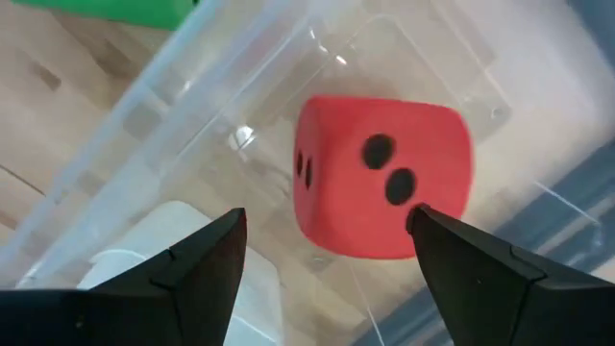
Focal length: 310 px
For the red-pink die at pixel (379, 178) and the point at (486, 308), which is farther from the camera?
Answer: red-pink die at pixel (379, 178)
For the point at (522, 199) and the point at (86, 24), which is farther from the camera?
Answer: point at (522, 199)
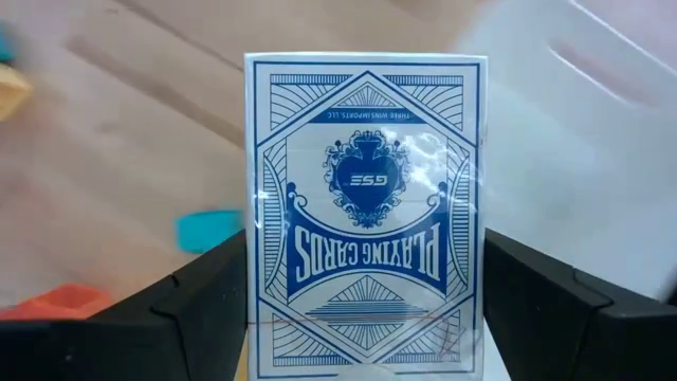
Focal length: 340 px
For the point at (91, 57) and the small blue-and-white card pack at pixel (364, 201), which is farther from the camera?
Answer: point at (91, 57)
For the point at (140, 304) and the point at (198, 187), which is farther from the camera?
Answer: point at (198, 187)
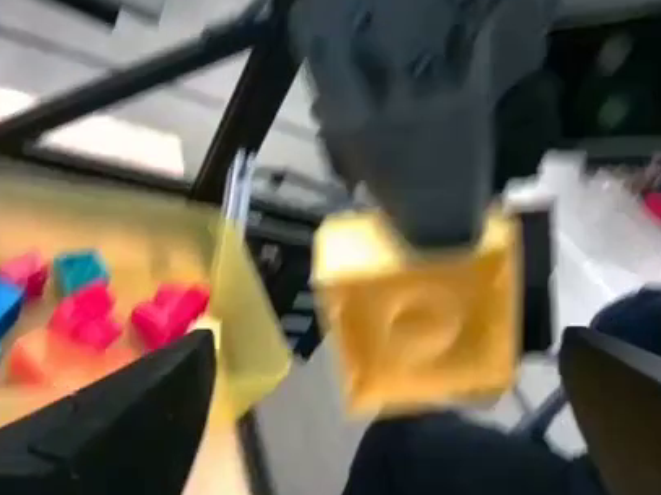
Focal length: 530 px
For the point at (140, 255) and the point at (309, 7), which is farther from the camera?
Answer: point at (140, 255)
For the yellow bin at pixel (31, 219) and the point at (523, 487), which is farther from the camera?
Answer: point at (523, 487)
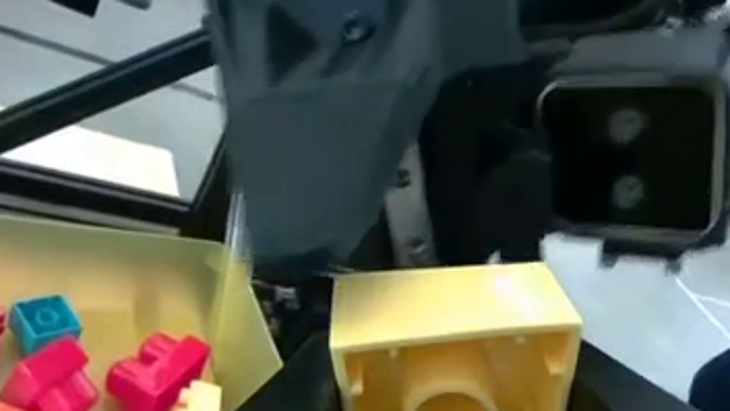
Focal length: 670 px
For the yellow plastic block at pixel (453, 389) and the point at (640, 137), which is farther from the camera?
Answer: point at (640, 137)
For the point at (19, 60) and the point at (619, 87), which is farther from the camera?
Answer: point at (19, 60)
